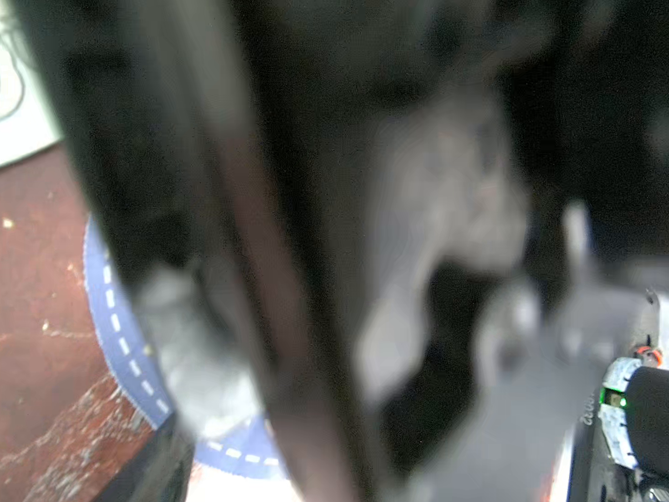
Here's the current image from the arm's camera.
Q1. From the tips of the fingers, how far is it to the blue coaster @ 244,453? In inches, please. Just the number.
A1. 1.7

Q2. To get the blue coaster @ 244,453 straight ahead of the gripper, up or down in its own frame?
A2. down

